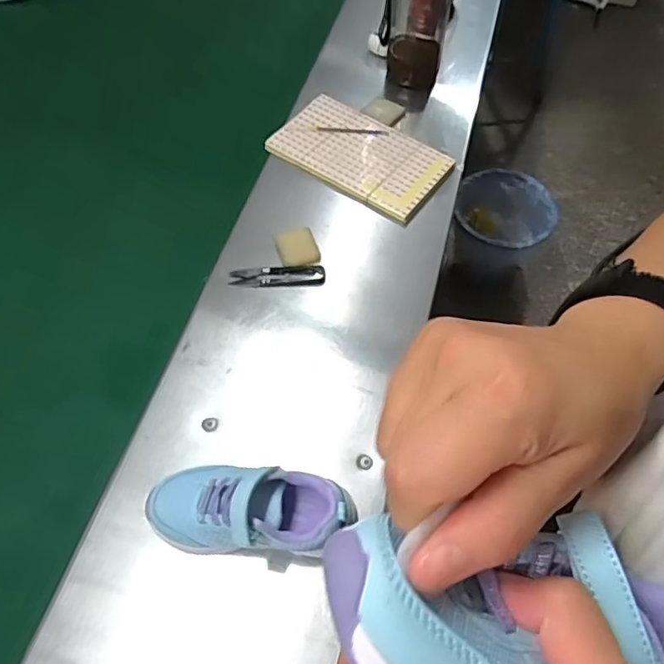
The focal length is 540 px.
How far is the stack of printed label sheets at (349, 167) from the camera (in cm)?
66.9
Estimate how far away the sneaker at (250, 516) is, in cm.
43.2
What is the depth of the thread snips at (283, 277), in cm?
58.2
